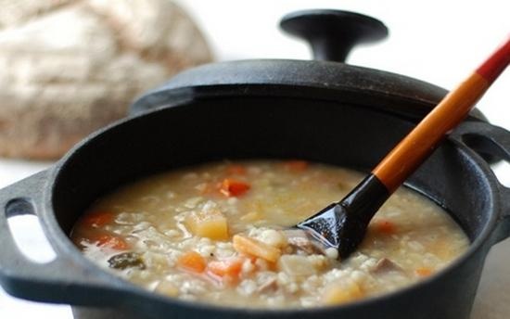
the chopped vegetable at (255, 248) depth - 60.8cm.
depth at the piece of meat at (386, 266) - 61.1cm.
camera range to the pot rim - 52.1cm.
d(the spot at (147, 25), the black pot lid at (309, 74)) - 19.6cm.
the black pot lid distance to camera - 67.1cm.
true distance the piece of meat at (386, 266) to the chopped vegetable at (255, 248) - 6.3cm.
which nearer the lid knob or the spot at (115, 242) - The spot at (115, 242).
